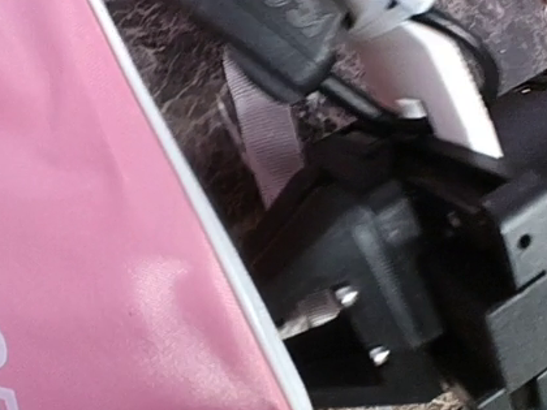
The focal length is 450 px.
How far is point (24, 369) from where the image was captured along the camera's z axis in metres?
0.105

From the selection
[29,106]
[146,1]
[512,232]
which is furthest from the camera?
[146,1]

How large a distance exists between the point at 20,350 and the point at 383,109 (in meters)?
0.117

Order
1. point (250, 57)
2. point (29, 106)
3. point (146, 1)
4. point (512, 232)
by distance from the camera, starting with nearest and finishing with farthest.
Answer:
point (512, 232) → point (250, 57) → point (29, 106) → point (146, 1)

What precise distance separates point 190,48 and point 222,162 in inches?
1.70

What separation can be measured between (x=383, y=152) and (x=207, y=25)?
0.054 meters

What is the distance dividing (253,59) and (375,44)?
3.1cm

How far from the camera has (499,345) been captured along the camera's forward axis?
0.077 m

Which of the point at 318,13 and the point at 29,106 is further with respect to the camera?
the point at 29,106

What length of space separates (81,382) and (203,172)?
80mm

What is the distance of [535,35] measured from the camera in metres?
0.236

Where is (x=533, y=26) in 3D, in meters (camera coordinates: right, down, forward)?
(0.164, -0.115, 0.236)

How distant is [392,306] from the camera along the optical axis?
0.098 meters

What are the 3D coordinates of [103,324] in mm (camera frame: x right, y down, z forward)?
(-44, 31, 108)

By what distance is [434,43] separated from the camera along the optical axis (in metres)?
0.084

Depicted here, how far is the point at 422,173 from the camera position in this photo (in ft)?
0.319

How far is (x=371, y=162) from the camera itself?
0.358ft

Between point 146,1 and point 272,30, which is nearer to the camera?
point 272,30

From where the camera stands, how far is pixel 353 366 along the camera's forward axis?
0.119 m

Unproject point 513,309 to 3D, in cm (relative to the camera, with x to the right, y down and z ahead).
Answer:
(4.5, 2.0, 7.4)

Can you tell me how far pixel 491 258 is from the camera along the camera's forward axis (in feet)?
0.254

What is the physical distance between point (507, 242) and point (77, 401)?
11.2cm

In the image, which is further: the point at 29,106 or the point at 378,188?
the point at 29,106
